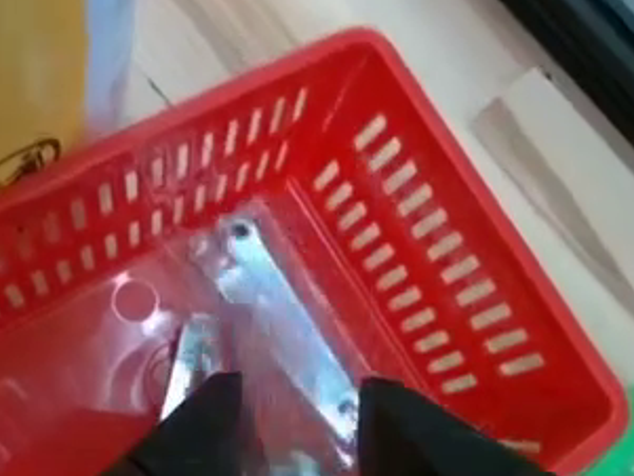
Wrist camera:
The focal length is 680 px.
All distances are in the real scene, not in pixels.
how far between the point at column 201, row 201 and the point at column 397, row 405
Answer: 11.3cm
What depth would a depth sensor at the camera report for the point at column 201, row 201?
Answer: 19.1cm
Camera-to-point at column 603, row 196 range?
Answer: 25.2cm
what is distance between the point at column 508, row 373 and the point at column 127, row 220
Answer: 10.6cm
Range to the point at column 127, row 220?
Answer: 17.2cm
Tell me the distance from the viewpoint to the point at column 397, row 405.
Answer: 9.2cm
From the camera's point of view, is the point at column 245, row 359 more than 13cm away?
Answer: yes
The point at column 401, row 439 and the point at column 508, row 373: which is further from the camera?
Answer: the point at column 508, row 373
